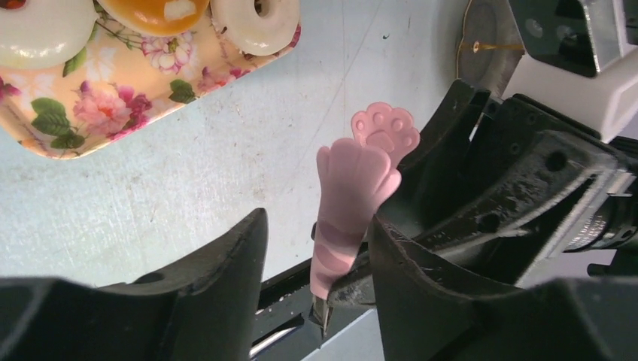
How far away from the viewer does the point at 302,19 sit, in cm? about 29.3 cm
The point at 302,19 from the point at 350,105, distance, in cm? about 10.9 cm
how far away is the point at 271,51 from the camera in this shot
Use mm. about 252 mm
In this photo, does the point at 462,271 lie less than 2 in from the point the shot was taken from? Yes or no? no
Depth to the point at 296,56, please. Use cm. about 30.1 cm
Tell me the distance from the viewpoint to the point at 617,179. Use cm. about 11.4 cm
